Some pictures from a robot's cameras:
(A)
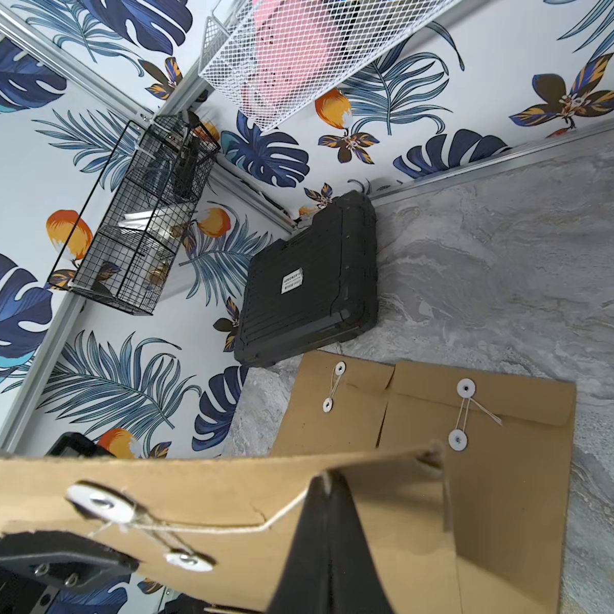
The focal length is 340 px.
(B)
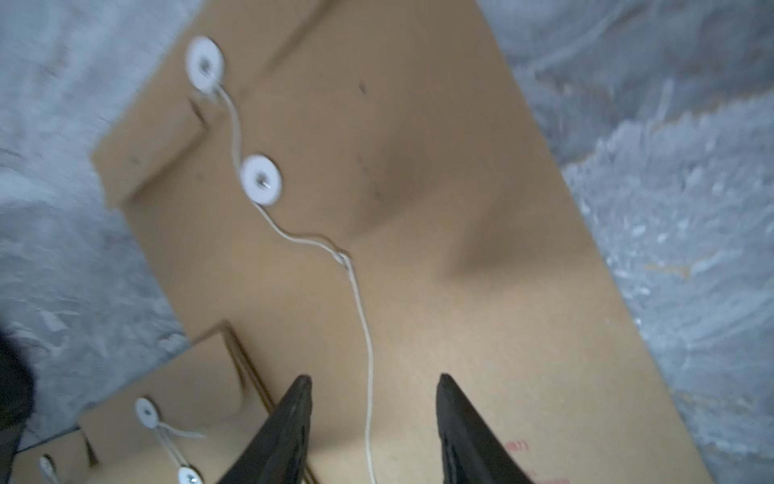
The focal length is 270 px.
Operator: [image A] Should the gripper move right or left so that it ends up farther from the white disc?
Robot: Left
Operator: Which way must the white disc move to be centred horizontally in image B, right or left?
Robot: Right
